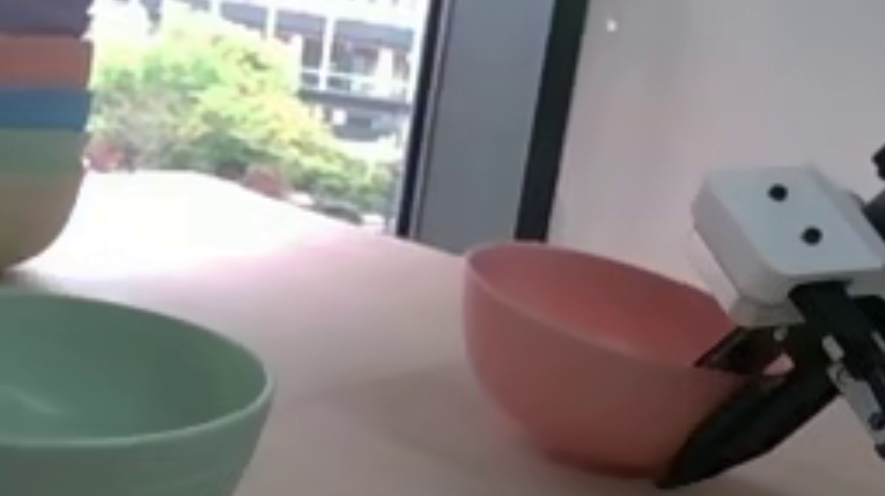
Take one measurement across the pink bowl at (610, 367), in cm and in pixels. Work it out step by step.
Real size ≈ 9.5 cm
Edge pixels: (467, 332), (726, 396)
Size in the image = √((726 - 467)² + (396 - 332)²) = 267 px
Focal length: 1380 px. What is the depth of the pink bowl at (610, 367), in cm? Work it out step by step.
Depth = focal length × real size / size in the image = 1380 × 9.5 / 267 = 49.1 cm
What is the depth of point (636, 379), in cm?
46.8
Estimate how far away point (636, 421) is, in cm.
47.9
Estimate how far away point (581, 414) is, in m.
0.48
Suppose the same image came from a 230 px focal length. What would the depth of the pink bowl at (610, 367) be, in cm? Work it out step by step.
Depth = focal length × real size / size in the image = 230 × 9.5 / 267 = 8.2 cm
